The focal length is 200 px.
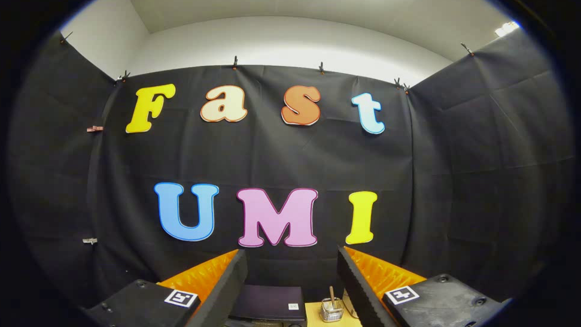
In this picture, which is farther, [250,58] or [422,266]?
[250,58]

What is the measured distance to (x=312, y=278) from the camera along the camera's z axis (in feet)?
2.543

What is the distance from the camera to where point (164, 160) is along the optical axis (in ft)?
2.617

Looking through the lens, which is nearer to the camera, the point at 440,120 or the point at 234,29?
the point at 440,120

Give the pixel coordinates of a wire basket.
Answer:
(331, 309)

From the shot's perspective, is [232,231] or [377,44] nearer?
[232,231]

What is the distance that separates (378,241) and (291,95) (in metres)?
0.958

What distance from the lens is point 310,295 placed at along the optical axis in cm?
75.2

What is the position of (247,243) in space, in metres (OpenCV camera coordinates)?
(-0.190, 0.400, 0.779)

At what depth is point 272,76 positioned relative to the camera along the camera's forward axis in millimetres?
946

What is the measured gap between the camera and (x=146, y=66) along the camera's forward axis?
1.062m

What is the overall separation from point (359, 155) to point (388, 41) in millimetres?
1626

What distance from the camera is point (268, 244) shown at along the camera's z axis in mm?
791

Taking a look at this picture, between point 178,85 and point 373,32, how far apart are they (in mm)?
1887

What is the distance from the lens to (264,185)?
33.02 inches

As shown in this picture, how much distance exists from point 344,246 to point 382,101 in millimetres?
936

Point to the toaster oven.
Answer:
(267, 318)

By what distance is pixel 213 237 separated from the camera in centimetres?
76.8

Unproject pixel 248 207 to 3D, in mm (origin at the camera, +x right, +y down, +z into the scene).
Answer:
(-180, 216, 810)
